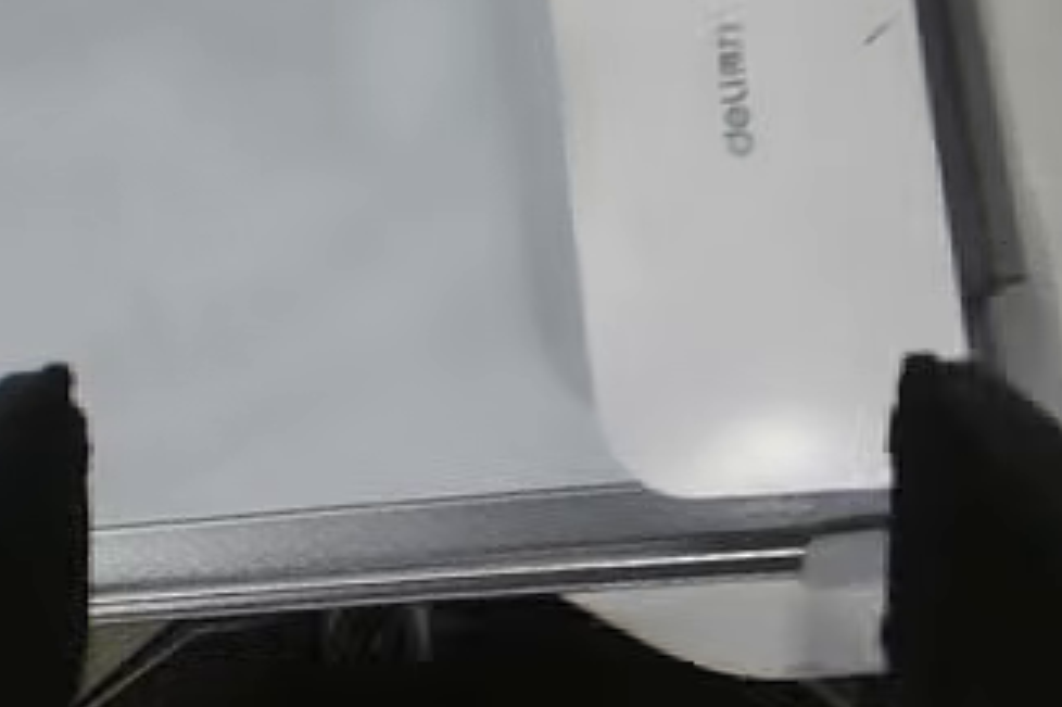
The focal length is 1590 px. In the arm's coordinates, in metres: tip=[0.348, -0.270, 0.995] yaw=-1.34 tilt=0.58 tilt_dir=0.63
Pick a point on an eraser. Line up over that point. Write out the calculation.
Eraser: at (744, 109)
Going straight down, the gripper lands at: (682, 371)
Gap right in the picture ~ 0.010 m
Gap up in the picture ~ 0.044 m
Picture right, in the arm's axes = (cos(yaw), sin(yaw)) = (cos(-1.34), sin(-1.34)) = (0.229, -0.973)
Picture up, in the arm's axes = (-sin(yaw), cos(yaw)) = (0.973, 0.229)
Move = gap right * picture right + gap up * picture up = 0.010 * (0.229, -0.973) + 0.044 * (0.973, 0.229) = (0.045, 0.000) m
New position = tip + move = (0.348, -0.270) + (0.045, 0.000) = (0.393, -0.270) m
Length of the move = sqrt(0.045**2 + 0.000**2) = 0.045 m
Lined up before moving (within 0.02 m)? 0.045 >= 0.02, so no
